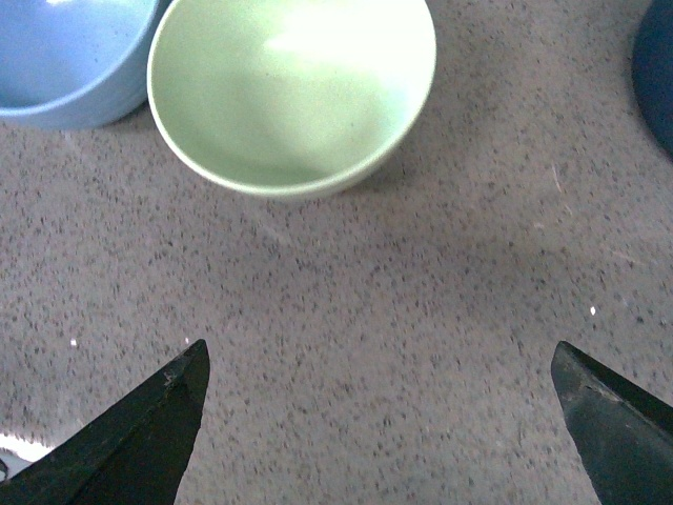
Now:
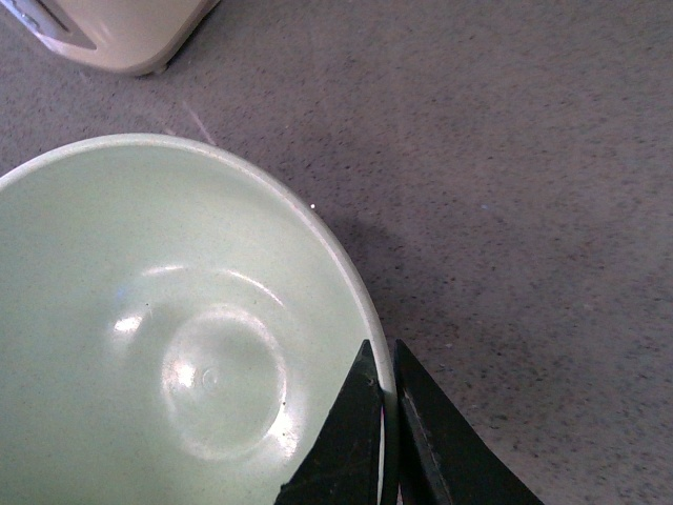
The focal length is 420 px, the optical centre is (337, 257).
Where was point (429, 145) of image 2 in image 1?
out of view
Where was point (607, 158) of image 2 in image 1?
out of view
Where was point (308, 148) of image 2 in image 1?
out of view
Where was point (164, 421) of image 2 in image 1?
out of view
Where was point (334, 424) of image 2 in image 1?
on the gripper
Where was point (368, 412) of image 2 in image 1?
on the gripper
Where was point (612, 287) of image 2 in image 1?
out of view
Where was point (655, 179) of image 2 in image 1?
out of view
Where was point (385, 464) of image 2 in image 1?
on the gripper
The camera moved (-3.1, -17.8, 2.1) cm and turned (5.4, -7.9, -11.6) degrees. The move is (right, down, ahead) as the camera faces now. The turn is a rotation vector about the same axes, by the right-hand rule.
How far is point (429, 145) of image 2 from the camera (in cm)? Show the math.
Match in image 1: out of view, so can't triangulate
Depth by eye ~ 30.3 cm
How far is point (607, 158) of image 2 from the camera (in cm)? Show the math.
Match in image 1: out of view, so can't triangulate
Depth by eye ~ 27.5 cm
